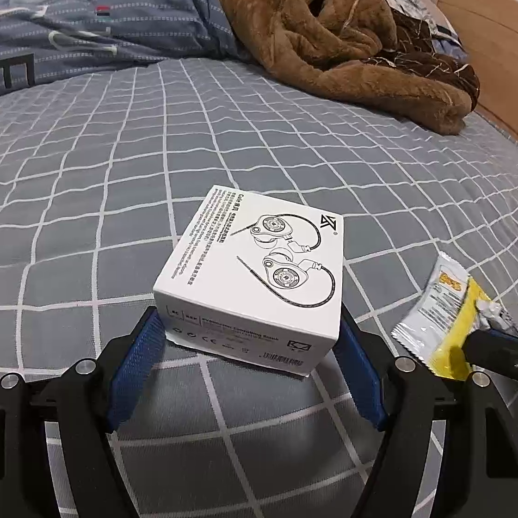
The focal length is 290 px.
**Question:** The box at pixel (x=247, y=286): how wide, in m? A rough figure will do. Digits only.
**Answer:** 0.07

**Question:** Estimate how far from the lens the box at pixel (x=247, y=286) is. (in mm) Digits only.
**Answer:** 103

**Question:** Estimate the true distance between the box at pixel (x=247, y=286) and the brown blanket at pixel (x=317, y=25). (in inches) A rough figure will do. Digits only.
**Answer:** 22

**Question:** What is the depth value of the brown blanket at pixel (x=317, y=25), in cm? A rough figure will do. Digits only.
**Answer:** 42

